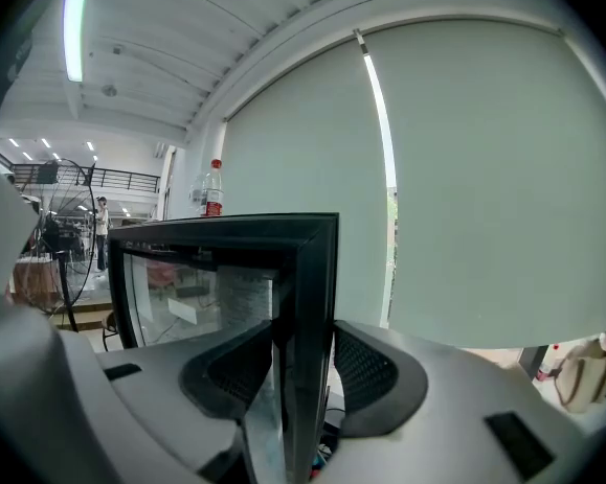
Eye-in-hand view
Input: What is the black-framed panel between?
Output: The two fingers of my gripper.
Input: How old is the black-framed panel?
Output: I can't tell from the photo.
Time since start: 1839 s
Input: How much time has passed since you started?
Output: 1839 seconds have passed since I started.
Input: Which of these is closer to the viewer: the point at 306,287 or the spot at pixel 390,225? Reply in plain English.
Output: Closer: the point at 306,287
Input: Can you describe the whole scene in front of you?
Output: My gripper's two grey fingers with black pads are around the edge of a black-framed panel with a clear, glass-like middle. Behind it are large pale green blinds with a bright gap between them, and a white ceiling overhead. On the left, a large room opens up with a person standing in it and a railing on an upper level.
